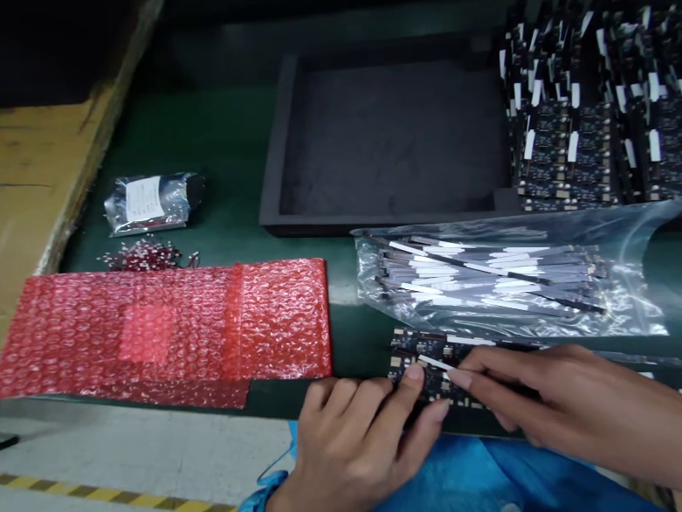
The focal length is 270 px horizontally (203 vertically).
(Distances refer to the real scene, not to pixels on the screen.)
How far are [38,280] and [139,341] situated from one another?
0.12 metres

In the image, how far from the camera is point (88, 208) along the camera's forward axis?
1.127ft

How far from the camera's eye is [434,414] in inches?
7.51

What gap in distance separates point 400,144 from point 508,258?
18.7cm

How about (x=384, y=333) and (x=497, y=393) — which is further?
(x=384, y=333)

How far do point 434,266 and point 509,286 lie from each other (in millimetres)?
70

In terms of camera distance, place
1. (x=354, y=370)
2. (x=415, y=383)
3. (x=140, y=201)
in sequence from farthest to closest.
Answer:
(x=140, y=201)
(x=354, y=370)
(x=415, y=383)

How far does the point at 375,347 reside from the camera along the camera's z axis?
242mm

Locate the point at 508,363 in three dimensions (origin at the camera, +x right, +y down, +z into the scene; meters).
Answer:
(0.109, 0.093, 0.172)

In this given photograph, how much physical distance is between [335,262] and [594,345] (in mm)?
238

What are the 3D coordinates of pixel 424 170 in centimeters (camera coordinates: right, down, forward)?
(8.3, -11.2, 27.4)

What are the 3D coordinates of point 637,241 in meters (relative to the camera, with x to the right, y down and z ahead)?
(0.248, -0.016, 0.225)

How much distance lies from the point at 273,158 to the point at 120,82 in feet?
1.02

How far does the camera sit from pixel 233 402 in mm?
241

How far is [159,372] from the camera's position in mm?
258

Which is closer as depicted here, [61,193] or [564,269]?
[564,269]

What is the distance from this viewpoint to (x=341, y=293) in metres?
0.26

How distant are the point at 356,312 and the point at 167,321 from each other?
18.7 centimetres

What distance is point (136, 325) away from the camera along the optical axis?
27.2 cm

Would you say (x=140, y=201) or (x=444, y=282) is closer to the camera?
(x=444, y=282)

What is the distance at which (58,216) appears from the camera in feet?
1.05

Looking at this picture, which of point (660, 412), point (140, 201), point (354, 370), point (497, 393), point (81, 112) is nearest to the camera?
point (660, 412)

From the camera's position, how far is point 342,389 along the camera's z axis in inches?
7.92
